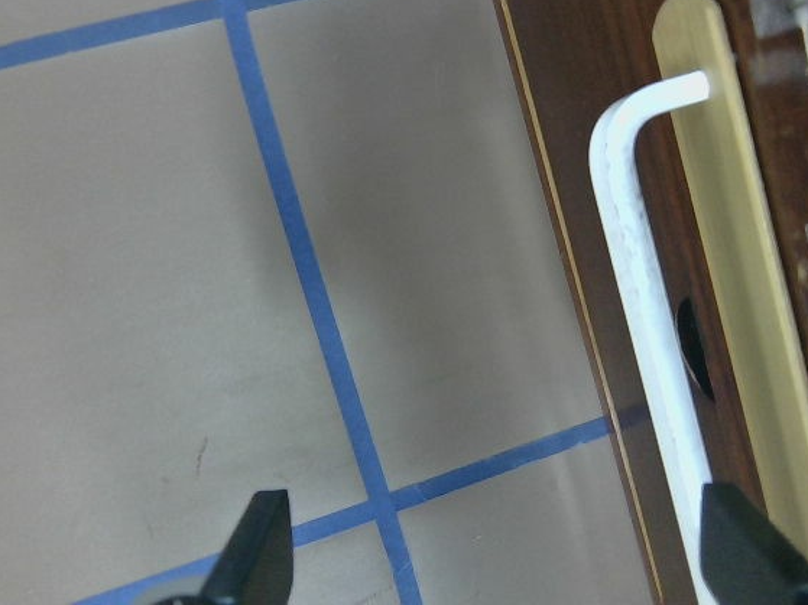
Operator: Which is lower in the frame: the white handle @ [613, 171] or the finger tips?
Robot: the finger tips
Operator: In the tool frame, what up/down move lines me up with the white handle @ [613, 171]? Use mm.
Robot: up by 79 mm
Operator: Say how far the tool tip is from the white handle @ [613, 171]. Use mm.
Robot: 87 mm
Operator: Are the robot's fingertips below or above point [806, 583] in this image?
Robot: above
